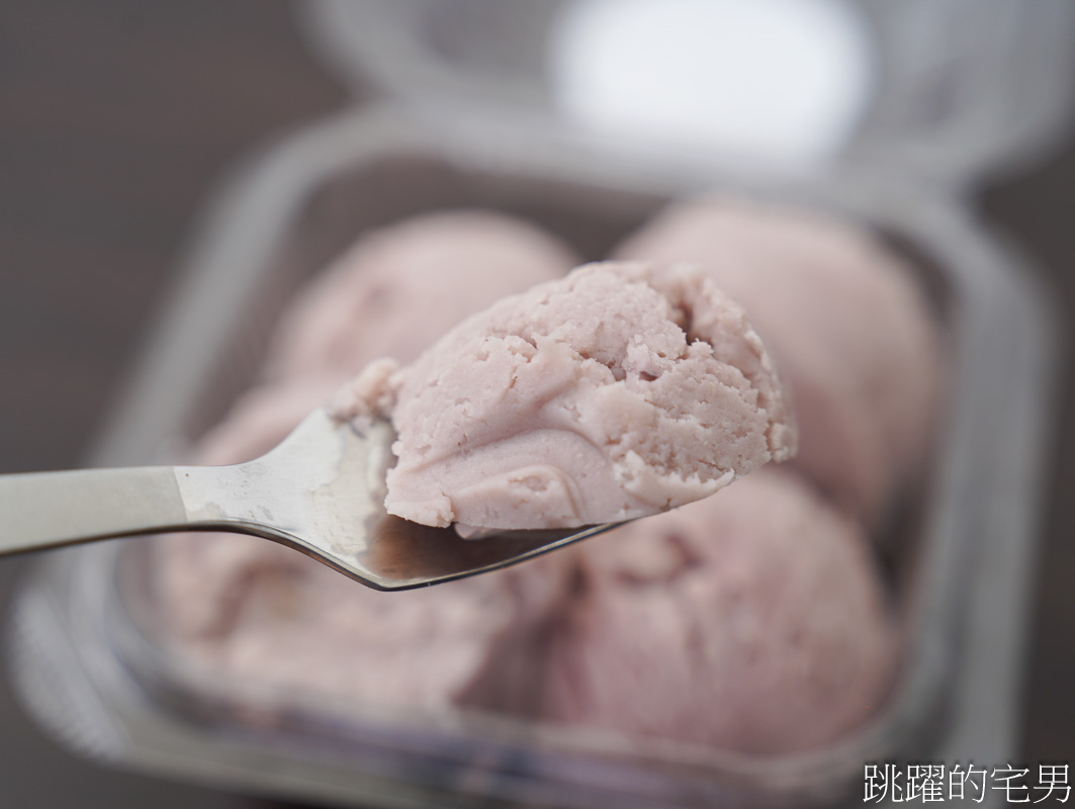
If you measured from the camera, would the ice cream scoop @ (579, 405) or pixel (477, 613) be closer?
ice cream scoop @ (579, 405)
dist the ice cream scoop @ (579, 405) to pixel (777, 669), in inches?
2.9
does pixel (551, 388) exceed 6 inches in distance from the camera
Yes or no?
No.
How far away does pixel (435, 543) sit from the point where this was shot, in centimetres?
12.7
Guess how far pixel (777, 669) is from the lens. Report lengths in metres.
0.184
